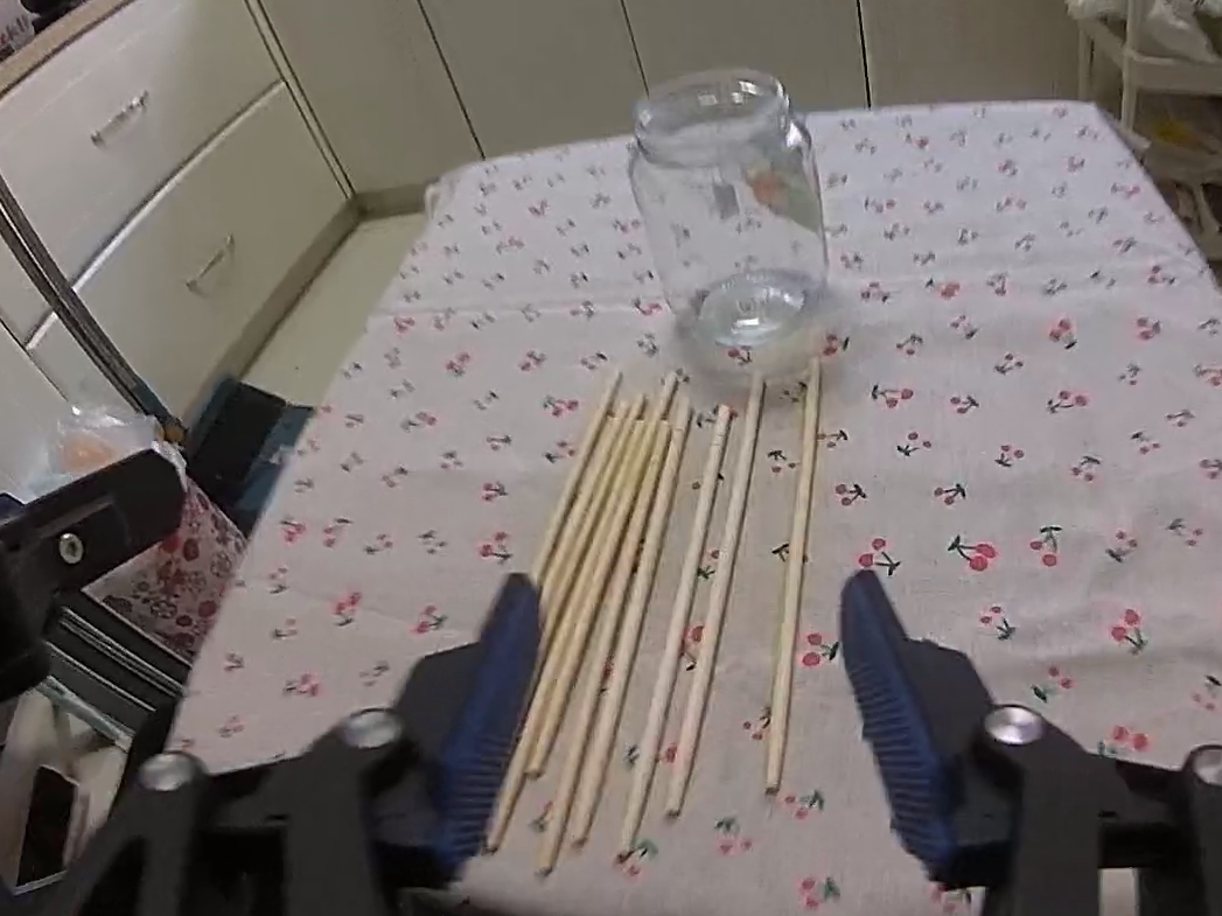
Q: Suppose the fingers open to 1.3 in. Is the jar narrow enough to slip between them?
A. No
B. Yes
A: A. No
Q: Hey, the place where the chopstick at (812, 389) is: how would the jar at (721, 168) have to move to get there, in the camera's left/right, up/down and forward/back?
A. 1.7 in to the left; 3.5 in up; 1.7 in forward
B. 1.7 in to the right; 3.5 in down; 1.7 in forward
C. 1.7 in to the left; 3.5 in down; 1.7 in forward
D. 1.7 in to the right; 3.5 in up; 1.7 in forward
A: B. 1.7 in to the right; 3.5 in down; 1.7 in forward
